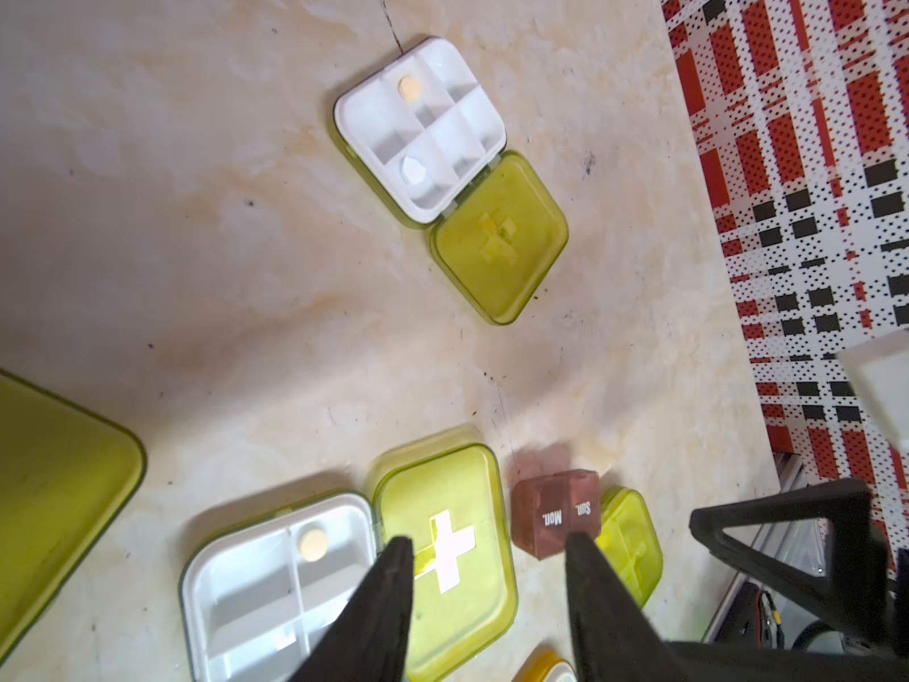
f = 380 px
**Do you need to move left to be aligned with the green lid at (438, 500)? (Y/N)**
Y

